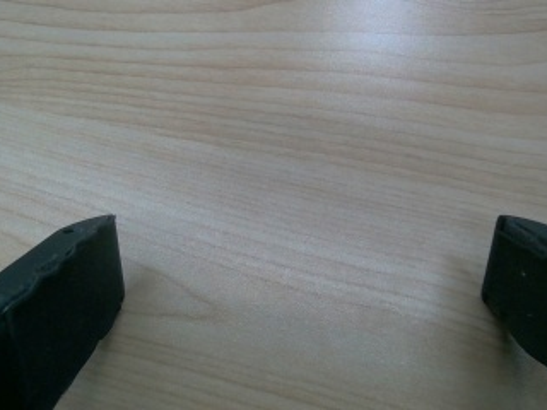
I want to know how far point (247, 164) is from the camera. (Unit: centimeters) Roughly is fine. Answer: 11
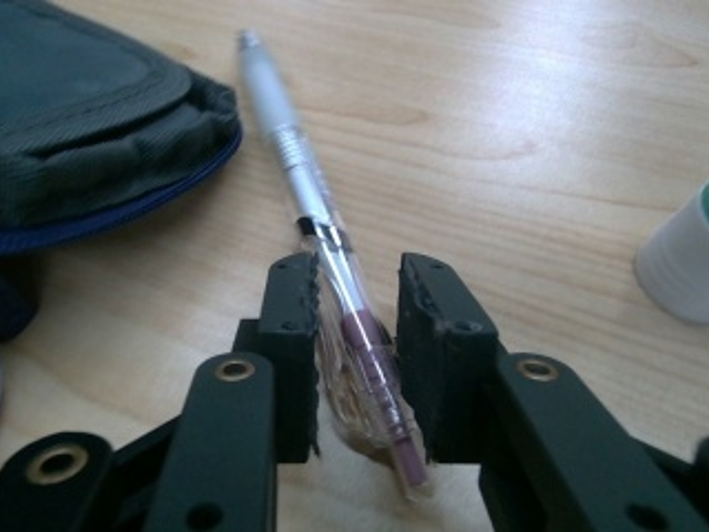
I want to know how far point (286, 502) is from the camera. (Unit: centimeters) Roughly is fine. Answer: 9
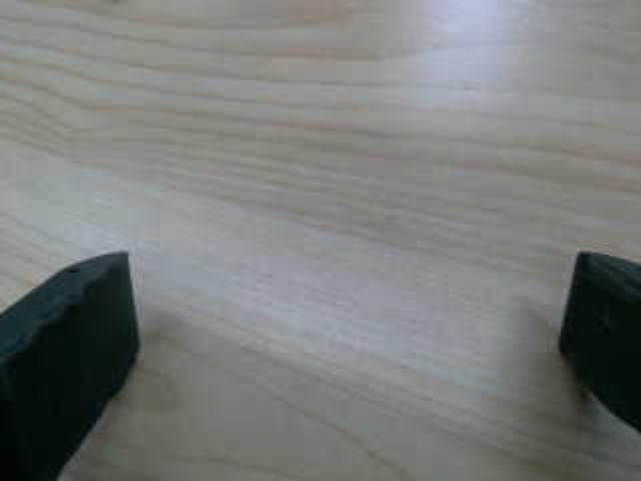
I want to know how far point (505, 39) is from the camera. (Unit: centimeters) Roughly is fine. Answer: 14
